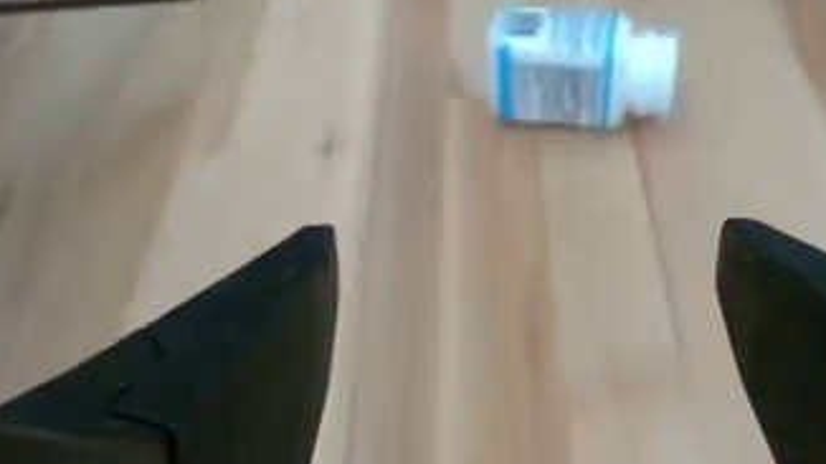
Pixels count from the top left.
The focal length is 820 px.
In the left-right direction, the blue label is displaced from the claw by 0.046 m right.
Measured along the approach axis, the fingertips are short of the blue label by 0.255 m.
